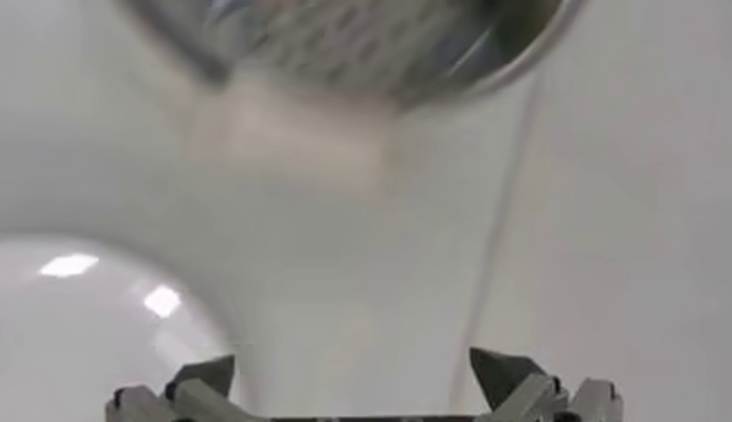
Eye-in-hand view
Input: Which one is closer to the lens, the spot at x=330, y=332 or the spot at x=7, y=241, in this image?
Output: The spot at x=7, y=241
Input: Let me know the depth of the spot at x=459, y=267.
Output: 56.5 cm
Input: Which is closer to where the photo was taken from, the spot at x=288, y=46 or the spot at x=343, y=288?
Output: The spot at x=288, y=46
